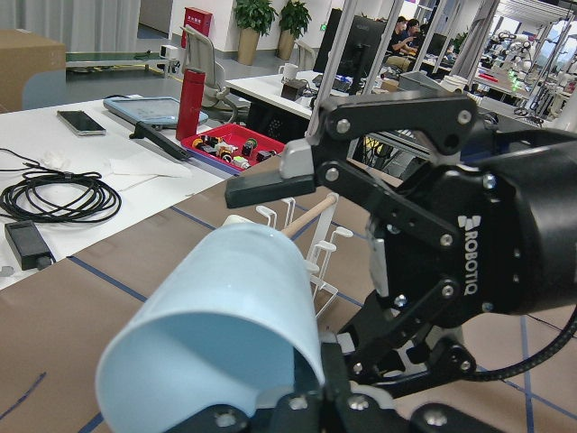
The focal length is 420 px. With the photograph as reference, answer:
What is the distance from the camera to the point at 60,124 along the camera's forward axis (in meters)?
1.196

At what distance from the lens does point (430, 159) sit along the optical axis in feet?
0.599

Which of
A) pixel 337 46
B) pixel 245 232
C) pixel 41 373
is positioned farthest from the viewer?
pixel 337 46

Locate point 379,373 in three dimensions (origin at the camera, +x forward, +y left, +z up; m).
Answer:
(0.217, -0.046, -0.080)

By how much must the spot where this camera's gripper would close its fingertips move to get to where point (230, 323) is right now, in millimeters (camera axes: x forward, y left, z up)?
(36, 41, 8)

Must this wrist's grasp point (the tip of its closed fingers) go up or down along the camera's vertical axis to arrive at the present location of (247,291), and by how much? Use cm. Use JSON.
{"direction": "up", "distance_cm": 3.2}

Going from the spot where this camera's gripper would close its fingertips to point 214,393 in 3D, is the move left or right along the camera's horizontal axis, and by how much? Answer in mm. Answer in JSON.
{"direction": "left", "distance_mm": 45}

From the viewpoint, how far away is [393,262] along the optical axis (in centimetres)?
18.8

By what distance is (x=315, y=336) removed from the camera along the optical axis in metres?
0.150

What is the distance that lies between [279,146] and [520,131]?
47.06 inches

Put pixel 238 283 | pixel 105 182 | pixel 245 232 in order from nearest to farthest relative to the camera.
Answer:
pixel 238 283 < pixel 245 232 < pixel 105 182

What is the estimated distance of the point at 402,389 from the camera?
21.3cm

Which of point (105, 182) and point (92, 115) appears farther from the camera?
point (92, 115)

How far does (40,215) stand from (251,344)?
2.575 ft

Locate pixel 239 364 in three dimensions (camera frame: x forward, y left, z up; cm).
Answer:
(18.8, 2.3, -6.6)

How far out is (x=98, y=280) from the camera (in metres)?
0.620

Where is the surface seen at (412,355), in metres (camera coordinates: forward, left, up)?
(0.219, -0.064, -0.072)

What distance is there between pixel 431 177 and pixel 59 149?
112.3cm

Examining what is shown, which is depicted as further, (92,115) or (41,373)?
(92,115)

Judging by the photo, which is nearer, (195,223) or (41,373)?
(41,373)

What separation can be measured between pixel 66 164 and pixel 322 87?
76.4cm

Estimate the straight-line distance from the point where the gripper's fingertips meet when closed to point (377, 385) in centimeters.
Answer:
6.6

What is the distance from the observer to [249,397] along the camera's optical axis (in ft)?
0.596

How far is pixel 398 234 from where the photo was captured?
0.602 feet

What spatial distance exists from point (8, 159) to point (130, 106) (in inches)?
18.86

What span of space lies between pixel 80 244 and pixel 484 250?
78.1cm

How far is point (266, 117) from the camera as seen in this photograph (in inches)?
85.11
